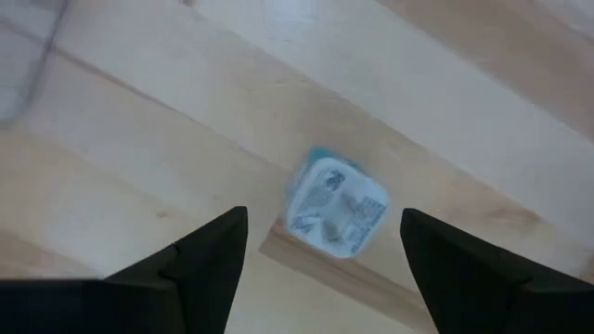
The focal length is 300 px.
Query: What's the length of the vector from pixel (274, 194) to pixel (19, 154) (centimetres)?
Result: approx. 12.3 centimetres
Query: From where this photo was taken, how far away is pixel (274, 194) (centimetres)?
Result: approx. 15.1 centimetres
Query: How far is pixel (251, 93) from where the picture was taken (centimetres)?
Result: approx. 14.0 centimetres
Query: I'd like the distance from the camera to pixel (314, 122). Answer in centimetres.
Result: approx. 14.4 centimetres
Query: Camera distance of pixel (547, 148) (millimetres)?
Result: approx. 151 millimetres
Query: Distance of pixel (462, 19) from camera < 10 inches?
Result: yes
